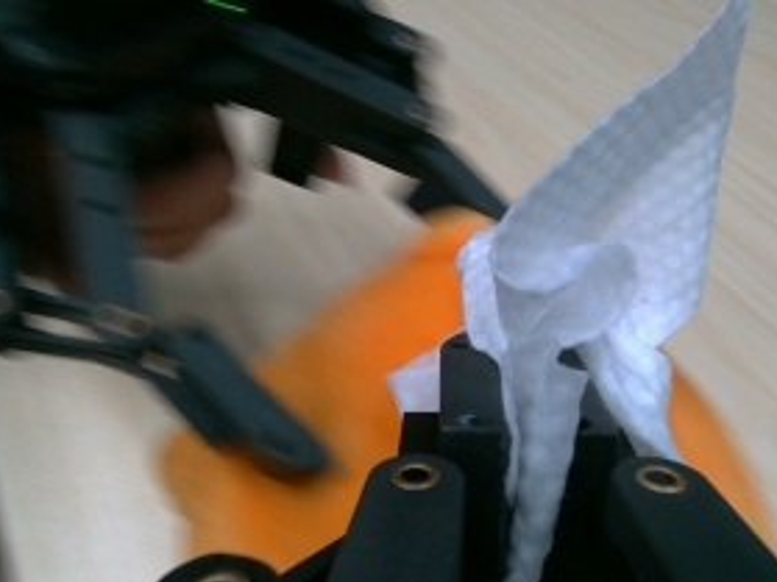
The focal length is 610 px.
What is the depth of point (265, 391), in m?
0.118
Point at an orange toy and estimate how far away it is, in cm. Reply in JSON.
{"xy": [260, 516], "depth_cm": 10.6}
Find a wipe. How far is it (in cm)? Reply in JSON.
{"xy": [583, 271], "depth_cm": 9.4}
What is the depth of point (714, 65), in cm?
9.2
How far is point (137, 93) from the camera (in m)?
0.129
